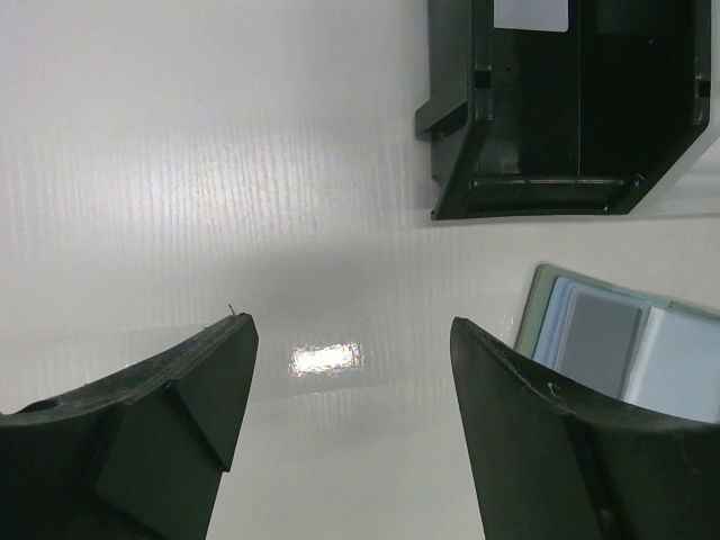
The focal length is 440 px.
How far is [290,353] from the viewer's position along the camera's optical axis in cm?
25.4

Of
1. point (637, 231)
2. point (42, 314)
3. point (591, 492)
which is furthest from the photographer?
point (637, 231)

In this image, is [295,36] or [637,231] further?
[637,231]

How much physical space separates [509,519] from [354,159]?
0.667 ft

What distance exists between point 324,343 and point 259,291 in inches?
1.89

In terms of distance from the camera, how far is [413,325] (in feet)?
0.875

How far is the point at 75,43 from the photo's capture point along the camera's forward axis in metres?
0.219

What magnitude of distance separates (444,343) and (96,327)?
0.197 metres

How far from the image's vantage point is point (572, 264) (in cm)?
28.4

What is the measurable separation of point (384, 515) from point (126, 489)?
240 millimetres

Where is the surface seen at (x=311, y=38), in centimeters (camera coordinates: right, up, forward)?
(-3.0, 13.0, 24.1)

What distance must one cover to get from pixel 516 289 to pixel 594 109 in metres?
0.117

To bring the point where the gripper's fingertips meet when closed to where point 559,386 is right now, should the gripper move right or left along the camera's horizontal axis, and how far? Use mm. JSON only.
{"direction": "right", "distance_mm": 43}

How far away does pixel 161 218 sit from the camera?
23.4 cm

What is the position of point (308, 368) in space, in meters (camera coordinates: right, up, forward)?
(-0.033, -0.055, 0.257)

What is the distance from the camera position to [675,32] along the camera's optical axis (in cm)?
21.1

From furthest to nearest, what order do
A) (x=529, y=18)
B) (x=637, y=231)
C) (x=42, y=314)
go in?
(x=637, y=231)
(x=529, y=18)
(x=42, y=314)

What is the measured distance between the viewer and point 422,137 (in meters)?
0.258

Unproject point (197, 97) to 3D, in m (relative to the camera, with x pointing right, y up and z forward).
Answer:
(-0.089, 0.094, 0.232)

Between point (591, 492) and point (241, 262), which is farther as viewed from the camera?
point (241, 262)

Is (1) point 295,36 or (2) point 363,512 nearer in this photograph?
(1) point 295,36

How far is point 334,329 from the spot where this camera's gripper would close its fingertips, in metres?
0.110

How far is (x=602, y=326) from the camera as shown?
286mm

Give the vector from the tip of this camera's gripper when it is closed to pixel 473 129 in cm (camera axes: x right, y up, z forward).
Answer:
(5.1, 7.8, 3.7)

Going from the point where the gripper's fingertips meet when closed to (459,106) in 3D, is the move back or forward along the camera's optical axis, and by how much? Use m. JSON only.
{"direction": "forward", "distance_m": 0.042}

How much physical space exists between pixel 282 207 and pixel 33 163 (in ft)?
0.414

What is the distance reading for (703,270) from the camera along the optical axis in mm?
305
